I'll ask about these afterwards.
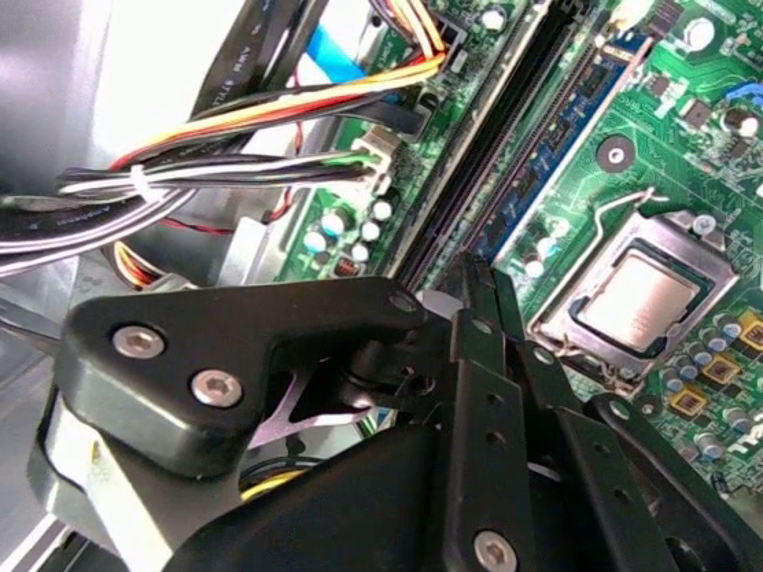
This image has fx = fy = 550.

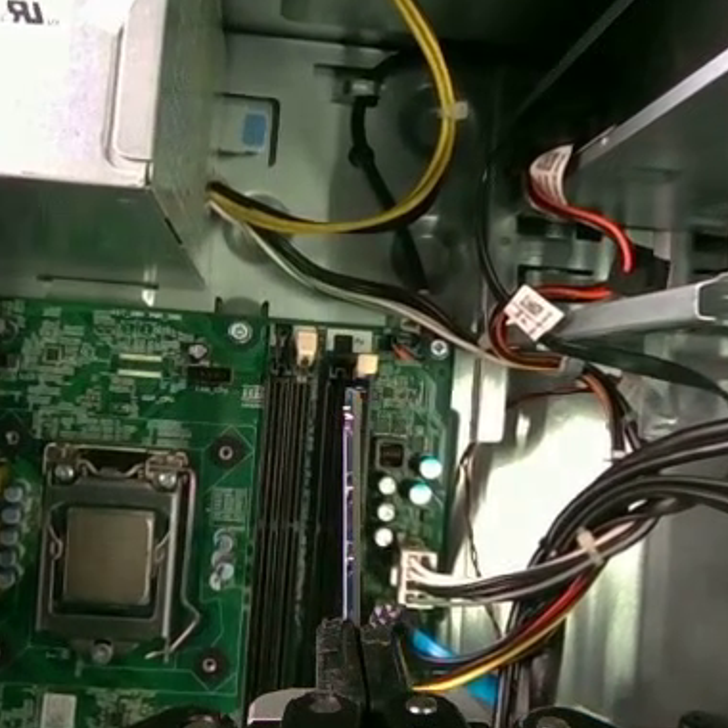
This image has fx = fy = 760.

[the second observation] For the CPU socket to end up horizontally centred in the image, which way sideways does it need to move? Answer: Right.
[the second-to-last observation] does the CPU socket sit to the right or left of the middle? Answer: Right.
